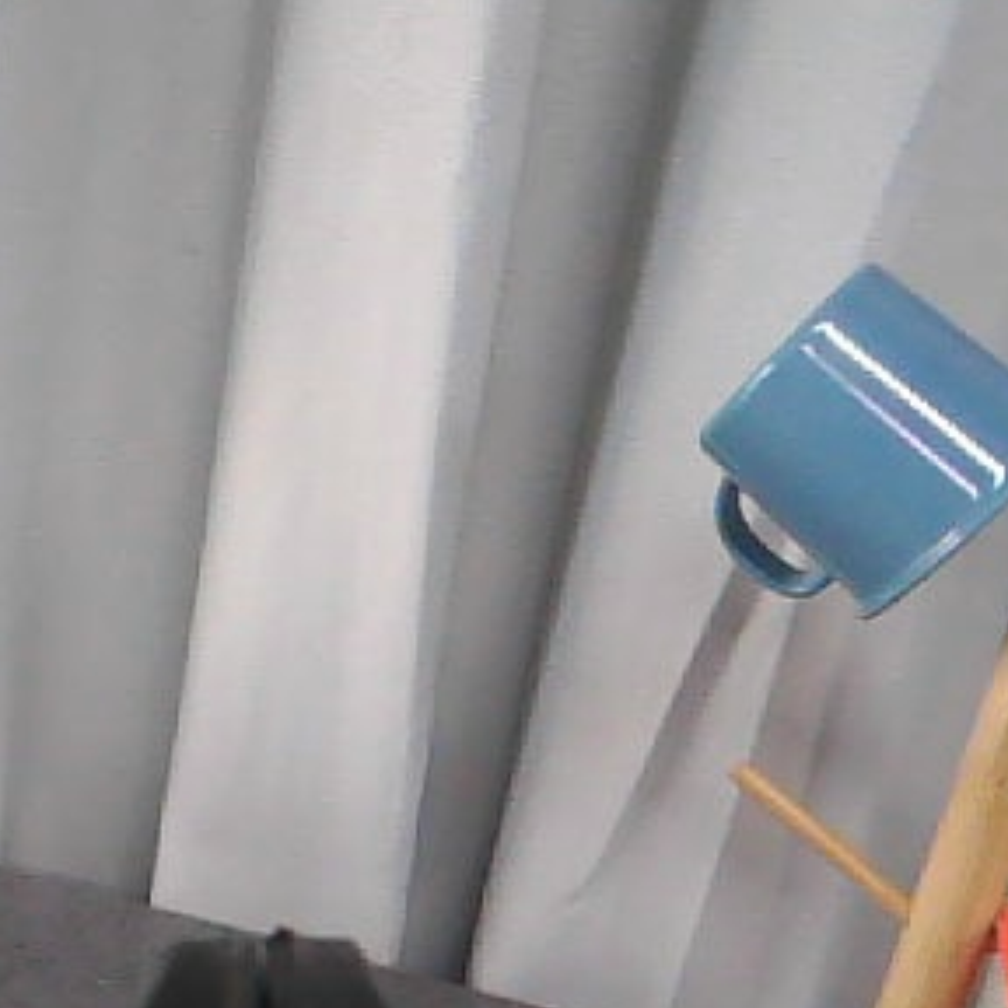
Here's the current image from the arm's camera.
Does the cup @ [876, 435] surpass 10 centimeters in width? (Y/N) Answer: N
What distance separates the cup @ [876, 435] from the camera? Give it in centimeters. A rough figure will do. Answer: About 43 centimeters
